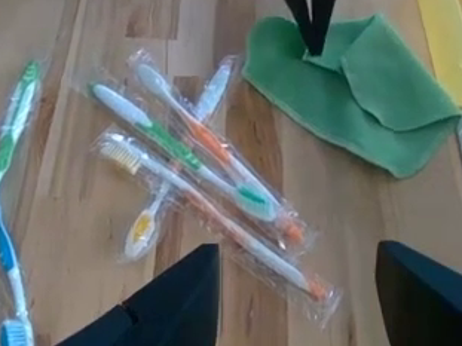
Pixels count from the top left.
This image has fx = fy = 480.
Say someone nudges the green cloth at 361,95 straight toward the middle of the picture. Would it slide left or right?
left
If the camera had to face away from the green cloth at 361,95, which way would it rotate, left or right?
left
